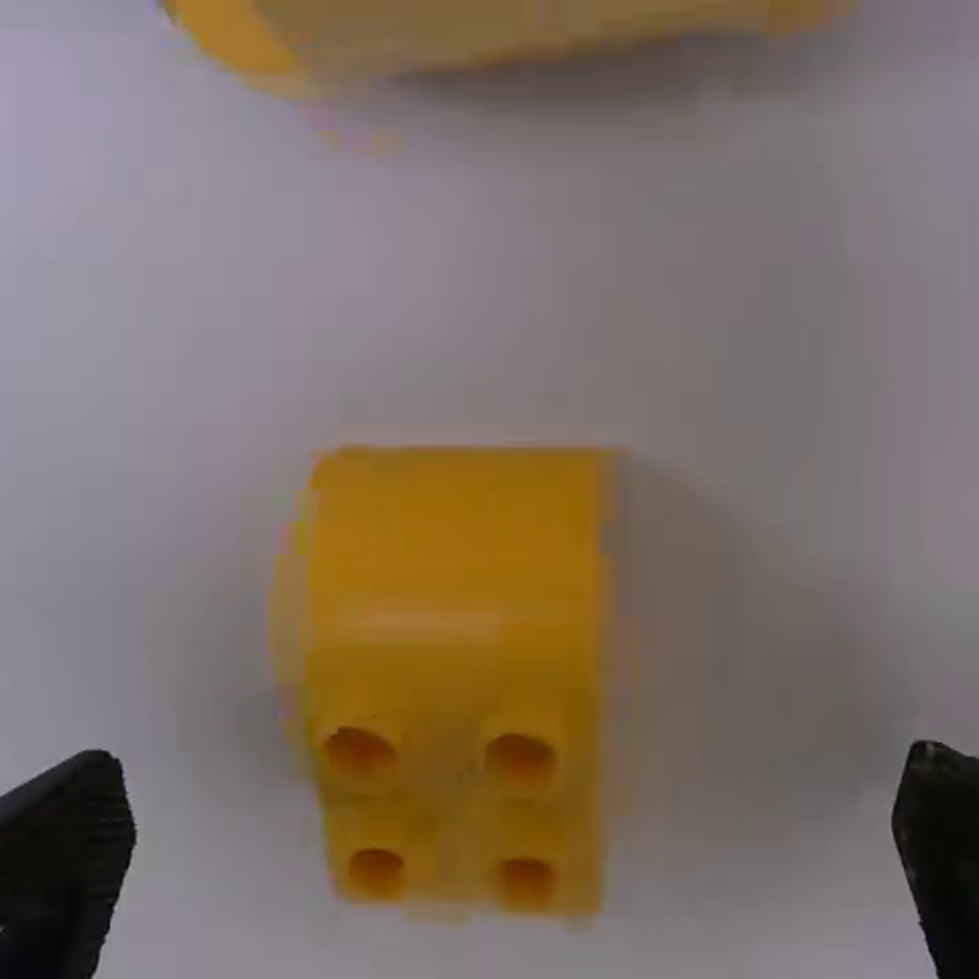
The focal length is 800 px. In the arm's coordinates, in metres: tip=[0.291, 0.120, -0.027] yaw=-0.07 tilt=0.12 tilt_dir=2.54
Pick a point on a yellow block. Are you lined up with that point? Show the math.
Yellow block: at (441, 600)
Going straight down, the gripper lands at: (510, 792)
Offset right in the picture ≈ -0.004 m
Offset up in the picture ≈ 0.032 m
Picture right, in the arm's axes = (cos(yaw), sin(yaw)) = (cos(-0.07), sin(-0.07)) = (0.998, -0.070)
Picture up, in the arm's axes = (-sin(yaw), cos(yaw)) = (0.070, 0.998)
Move = offset right × picture right + offset up × picture up = -0.004 × (0.998, -0.070) + 0.032 × (0.070, 0.998) = (-0.002, 0.032) m
New position = tip + move = (0.291, 0.120) + (-0.002, 0.032) = (0.289, 0.152) m
Distance to move = √((-0.002)² + 0.032²) = 0.032 m
Lined up (within 0.02 m)? 0.032 ≥ 0.02, so no
